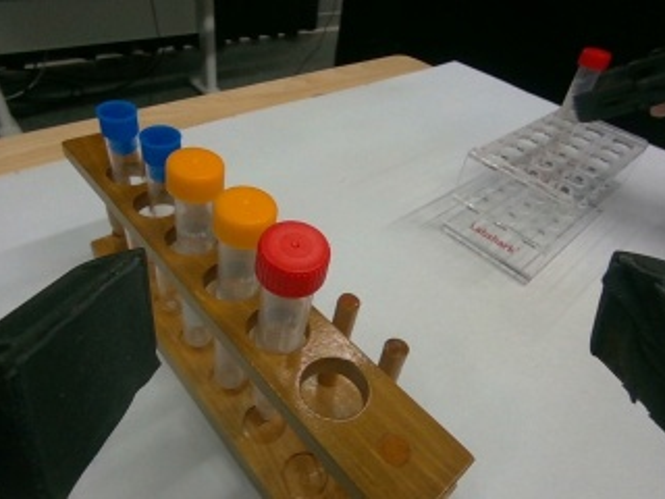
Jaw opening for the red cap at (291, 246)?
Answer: 2.0 cm
